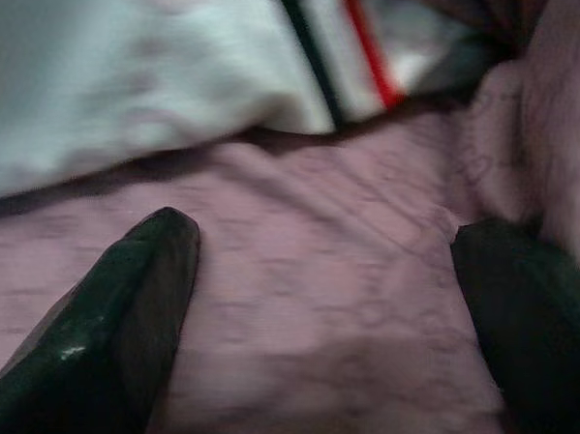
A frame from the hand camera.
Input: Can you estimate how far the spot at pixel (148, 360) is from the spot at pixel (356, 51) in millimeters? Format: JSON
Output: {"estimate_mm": 89}
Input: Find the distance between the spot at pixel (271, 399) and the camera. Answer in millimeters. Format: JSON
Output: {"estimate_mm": 78}
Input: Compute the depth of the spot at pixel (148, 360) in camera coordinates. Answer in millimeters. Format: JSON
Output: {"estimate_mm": 70}
